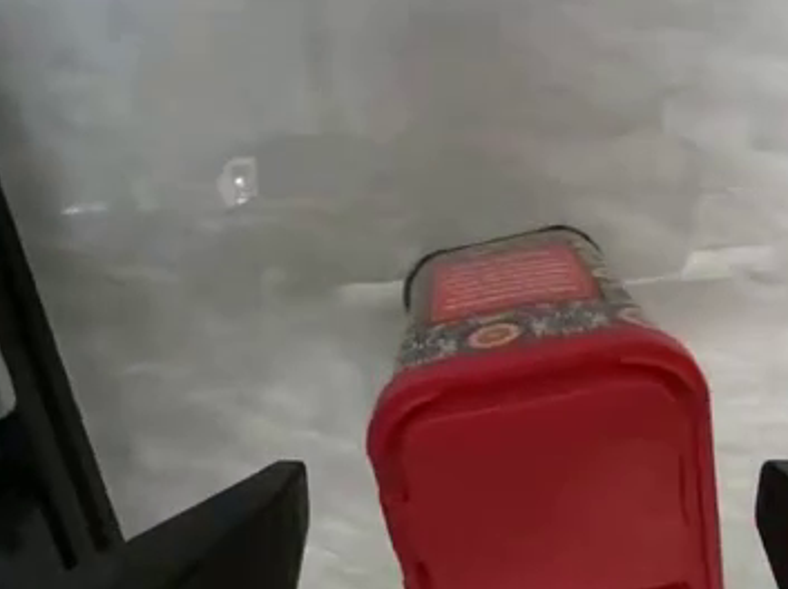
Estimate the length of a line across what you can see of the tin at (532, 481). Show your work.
Physical size ≈ 5.0 cm
Edges: (381, 513), (714, 444)
Apparent size = √((714 − 381)² + (513 − 444)²) = 340 px
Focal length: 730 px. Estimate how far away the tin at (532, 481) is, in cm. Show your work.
Depth = focal length × physical size / apparent size = 730 × 5.0 / 340 = 10.7 cm
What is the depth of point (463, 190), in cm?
16.9
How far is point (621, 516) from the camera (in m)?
0.106
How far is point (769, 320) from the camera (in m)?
0.181
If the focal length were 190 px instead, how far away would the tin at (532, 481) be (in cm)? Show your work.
Depth = focal length × physical size / apparent size = 190 × 5.0 / 340 = 2.8 cm
